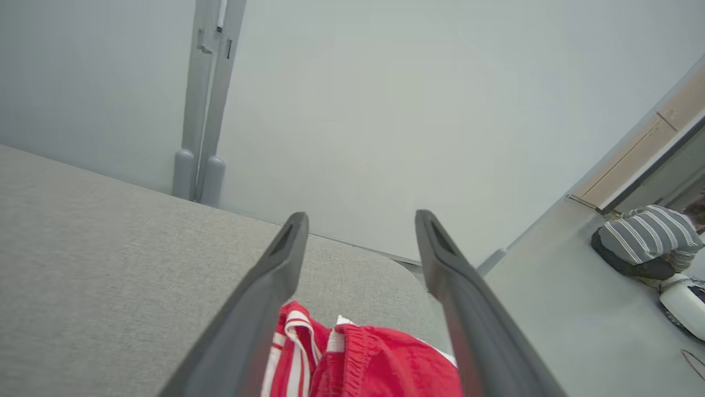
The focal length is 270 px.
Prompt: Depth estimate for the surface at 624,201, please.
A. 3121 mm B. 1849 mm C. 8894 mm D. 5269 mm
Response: A. 3121 mm

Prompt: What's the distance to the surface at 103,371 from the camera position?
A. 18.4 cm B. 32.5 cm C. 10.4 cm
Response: A. 18.4 cm

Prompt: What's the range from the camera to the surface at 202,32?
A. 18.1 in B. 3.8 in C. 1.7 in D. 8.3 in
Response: A. 18.1 in

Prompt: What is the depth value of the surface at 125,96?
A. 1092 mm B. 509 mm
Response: B. 509 mm

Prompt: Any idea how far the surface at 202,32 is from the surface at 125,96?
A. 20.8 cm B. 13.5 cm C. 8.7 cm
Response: A. 20.8 cm

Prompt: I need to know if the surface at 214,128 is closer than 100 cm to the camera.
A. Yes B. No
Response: A. Yes

